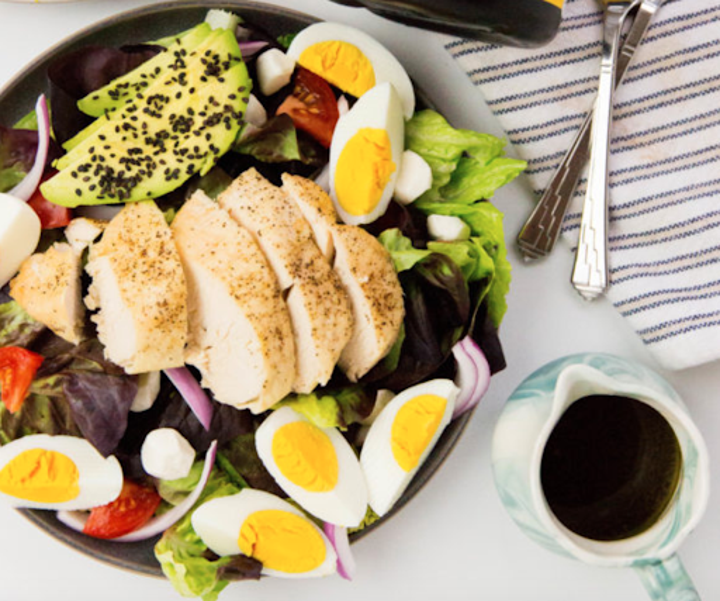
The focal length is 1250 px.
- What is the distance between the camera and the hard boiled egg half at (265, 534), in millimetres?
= 471
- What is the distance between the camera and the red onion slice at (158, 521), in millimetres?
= 484
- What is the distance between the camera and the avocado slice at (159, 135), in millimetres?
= 460
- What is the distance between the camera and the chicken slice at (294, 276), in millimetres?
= 444
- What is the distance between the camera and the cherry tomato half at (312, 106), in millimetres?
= 476
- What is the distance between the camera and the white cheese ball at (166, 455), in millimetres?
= 463
